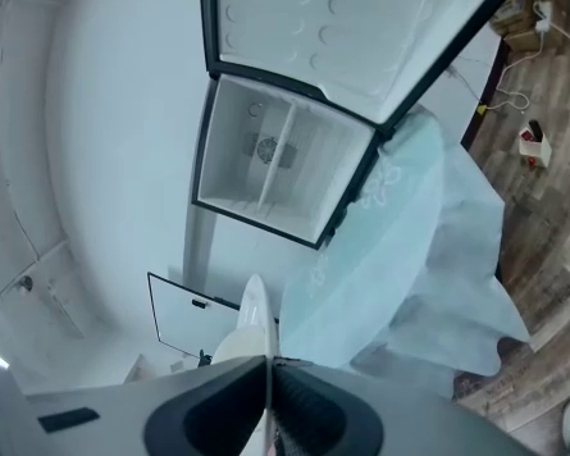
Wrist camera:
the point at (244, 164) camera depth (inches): 28.6
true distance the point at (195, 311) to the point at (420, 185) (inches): 62.2
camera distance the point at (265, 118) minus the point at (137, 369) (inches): -49.9
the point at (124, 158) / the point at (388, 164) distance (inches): 57.2
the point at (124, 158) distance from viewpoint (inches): 40.5
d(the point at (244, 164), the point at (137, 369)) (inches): 129.0
